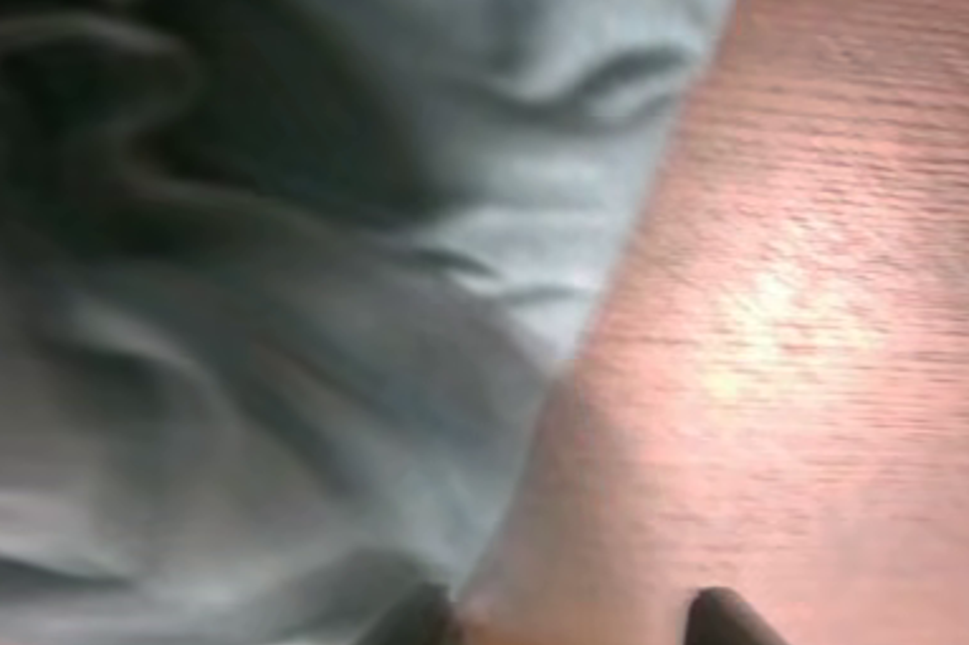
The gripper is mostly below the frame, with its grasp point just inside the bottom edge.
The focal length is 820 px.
How far forward of the tool tip is the cloth at x=216, y=127, along the tool axis?
A) 0.066m
B) 0.022m
C) 0.046m
D) 0.031m
C)
I'm trying to aim at the cloth at x=216, y=127 — tell me the sideways and up/down shift.
A) right: 0.050m, then up: 0.048m
B) left: 0.050m, then down: 0.048m
C) right: 0.050m, then down: 0.048m
D) left: 0.050m, then up: 0.048m
D)
